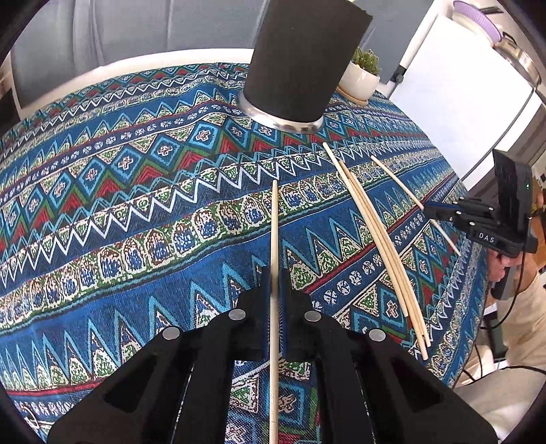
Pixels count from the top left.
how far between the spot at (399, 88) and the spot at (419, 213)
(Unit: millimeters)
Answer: approximately 781 mm
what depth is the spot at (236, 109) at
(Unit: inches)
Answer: approximately 8.7 in
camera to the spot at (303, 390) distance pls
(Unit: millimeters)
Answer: approximately 97 mm
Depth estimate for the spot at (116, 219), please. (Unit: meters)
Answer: approximately 0.119 m
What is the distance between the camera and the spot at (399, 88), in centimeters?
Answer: approximately 63.8 cm
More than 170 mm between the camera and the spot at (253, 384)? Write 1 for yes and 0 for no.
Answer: 0
